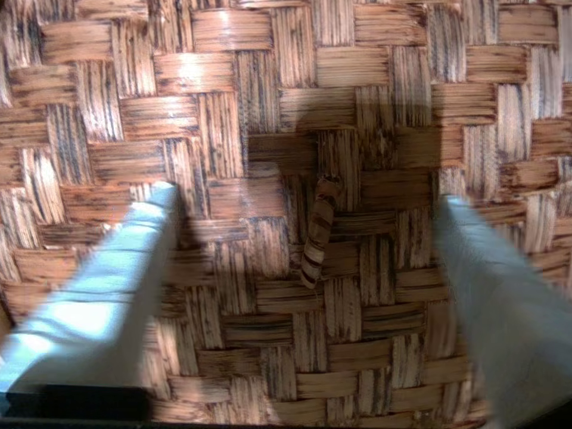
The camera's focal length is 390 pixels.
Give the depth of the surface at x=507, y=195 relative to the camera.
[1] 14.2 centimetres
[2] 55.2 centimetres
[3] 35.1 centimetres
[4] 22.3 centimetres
[1]
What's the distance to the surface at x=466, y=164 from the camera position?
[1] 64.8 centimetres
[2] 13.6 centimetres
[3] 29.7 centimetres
[2]
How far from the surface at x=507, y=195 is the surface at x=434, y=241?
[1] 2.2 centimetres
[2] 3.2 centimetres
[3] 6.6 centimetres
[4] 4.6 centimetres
[2]
